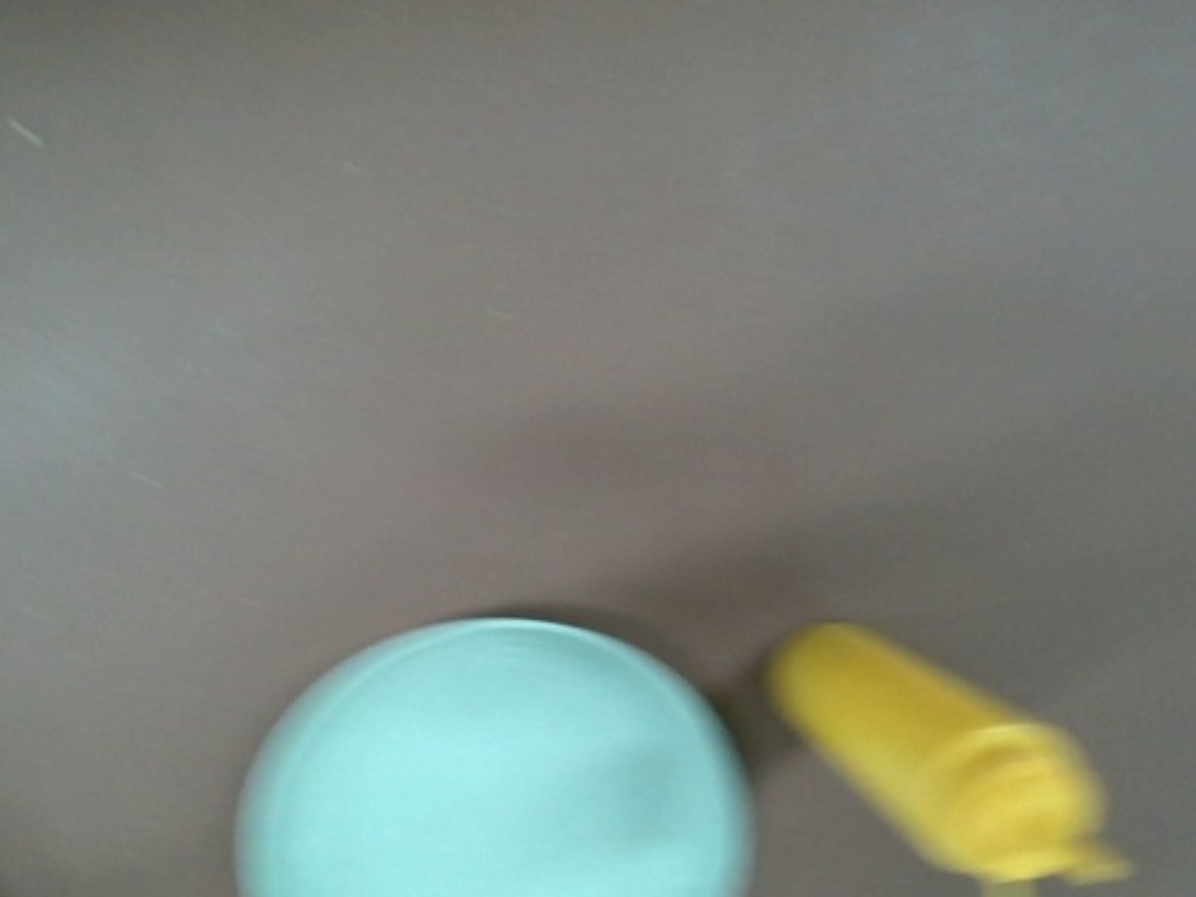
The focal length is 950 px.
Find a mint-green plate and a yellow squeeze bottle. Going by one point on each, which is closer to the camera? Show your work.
Mint-green plate: at (496, 844), depth ≈ 40.8 cm
Yellow squeeze bottle: at (991, 795), depth ≈ 26.5 cm
Compare the depths: 26.5 < 40.8
Closer to the camera: yellow squeeze bottle
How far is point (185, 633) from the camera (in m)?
0.378
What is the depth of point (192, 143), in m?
0.337
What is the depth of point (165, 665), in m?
0.380
